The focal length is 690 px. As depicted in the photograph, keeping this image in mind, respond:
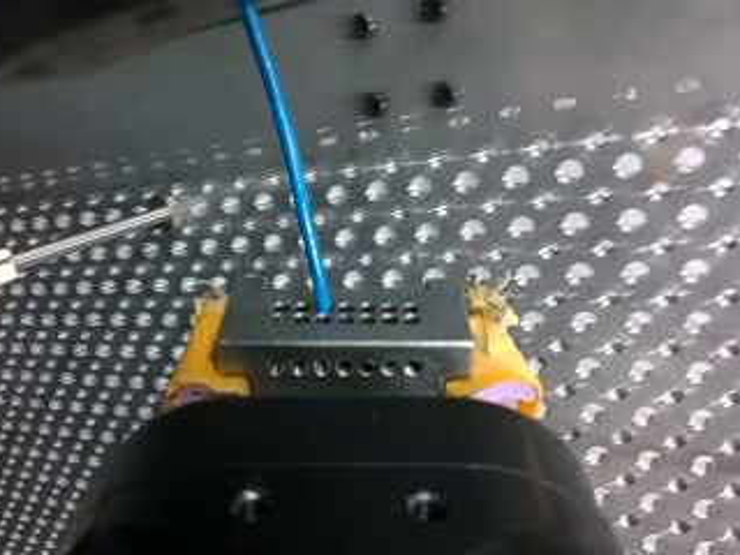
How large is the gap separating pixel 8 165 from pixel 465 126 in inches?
10.92

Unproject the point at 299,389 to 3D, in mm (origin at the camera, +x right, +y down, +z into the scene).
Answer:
(-12, 19, 117)

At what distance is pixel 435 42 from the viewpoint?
268mm

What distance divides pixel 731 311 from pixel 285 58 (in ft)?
0.662

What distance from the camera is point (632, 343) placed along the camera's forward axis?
277 mm

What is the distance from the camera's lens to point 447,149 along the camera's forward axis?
0.281 m

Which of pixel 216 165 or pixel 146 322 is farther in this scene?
pixel 146 322

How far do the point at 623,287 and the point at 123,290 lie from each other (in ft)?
0.878

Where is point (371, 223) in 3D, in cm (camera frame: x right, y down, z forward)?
(0.0, -2.4, 30.8)

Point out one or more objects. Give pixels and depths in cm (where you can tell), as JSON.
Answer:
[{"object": "perforated desk", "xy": [664, 232], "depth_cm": 25.7}, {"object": "blue cable", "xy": [287, 149]}, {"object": "metal connector", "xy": [345, 317], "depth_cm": 11.8}]

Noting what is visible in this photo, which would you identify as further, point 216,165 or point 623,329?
point 216,165

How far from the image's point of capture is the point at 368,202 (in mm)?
305

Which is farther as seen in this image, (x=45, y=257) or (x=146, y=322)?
(x=146, y=322)

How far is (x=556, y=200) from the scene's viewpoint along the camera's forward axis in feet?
0.886

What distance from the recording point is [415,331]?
114 millimetres

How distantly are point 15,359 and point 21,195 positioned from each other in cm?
12.6

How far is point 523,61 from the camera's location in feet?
0.845

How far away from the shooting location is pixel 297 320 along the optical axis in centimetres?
11.8
